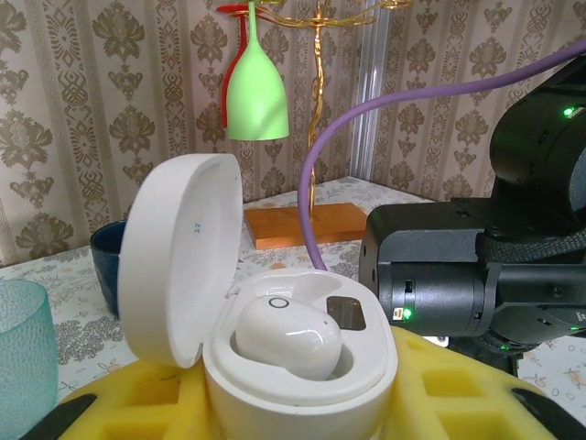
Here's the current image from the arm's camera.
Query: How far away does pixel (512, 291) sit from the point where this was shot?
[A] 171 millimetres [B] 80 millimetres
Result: [A] 171 millimetres
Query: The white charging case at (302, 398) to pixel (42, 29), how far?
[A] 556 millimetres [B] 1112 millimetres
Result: [A] 556 millimetres
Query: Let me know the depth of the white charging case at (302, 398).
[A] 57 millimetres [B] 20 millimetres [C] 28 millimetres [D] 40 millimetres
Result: [A] 57 millimetres
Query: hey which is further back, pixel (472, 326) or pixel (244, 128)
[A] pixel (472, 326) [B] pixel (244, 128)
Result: [B] pixel (244, 128)
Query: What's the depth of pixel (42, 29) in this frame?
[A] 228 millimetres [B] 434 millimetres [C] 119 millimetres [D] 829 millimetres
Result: [B] 434 millimetres
